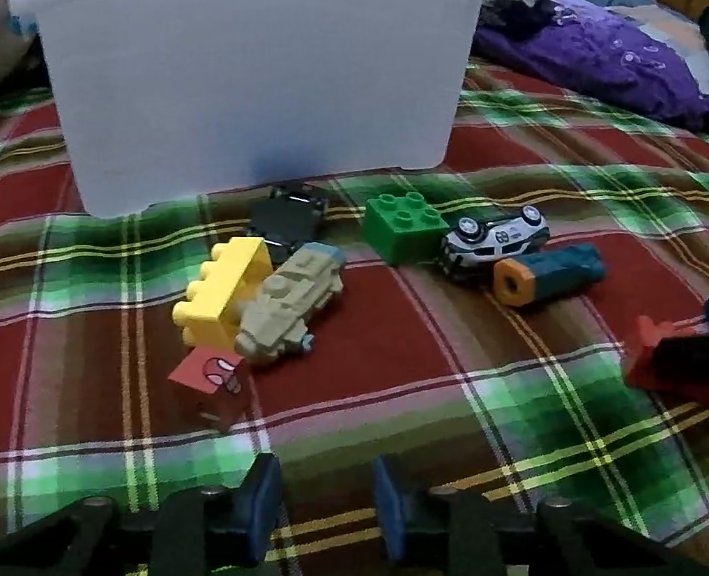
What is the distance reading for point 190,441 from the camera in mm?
162

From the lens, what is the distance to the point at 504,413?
180mm

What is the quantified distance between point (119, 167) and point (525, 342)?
0.717ft

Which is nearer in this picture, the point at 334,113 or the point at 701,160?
the point at 334,113

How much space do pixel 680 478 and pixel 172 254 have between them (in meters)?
0.247

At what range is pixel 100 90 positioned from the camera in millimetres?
218

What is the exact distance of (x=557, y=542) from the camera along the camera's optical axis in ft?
0.251

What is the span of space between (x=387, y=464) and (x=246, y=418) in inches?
2.53

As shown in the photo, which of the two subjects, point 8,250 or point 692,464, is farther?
point 8,250

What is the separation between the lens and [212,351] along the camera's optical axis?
0.556ft

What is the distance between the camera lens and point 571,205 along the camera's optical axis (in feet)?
0.993

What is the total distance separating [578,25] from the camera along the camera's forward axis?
54.5 cm

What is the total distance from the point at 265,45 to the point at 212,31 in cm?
2.8

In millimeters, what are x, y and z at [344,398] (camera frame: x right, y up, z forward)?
(-3, -39, 180)

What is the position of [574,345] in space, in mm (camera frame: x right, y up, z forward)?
(95, -23, 209)

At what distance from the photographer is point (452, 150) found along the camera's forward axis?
13.99 inches

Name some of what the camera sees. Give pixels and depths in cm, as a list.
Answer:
- tan toy vehicle (291, 305): 19.4 cm
- yellow brick (225, 291): 18.7 cm
- white plastic bin (256, 71): 24.6 cm
- green brick (403, 224): 23.5 cm
- dark flat toy (289, 214): 24.5 cm
- overturned white toy car (493, 242): 23.1 cm
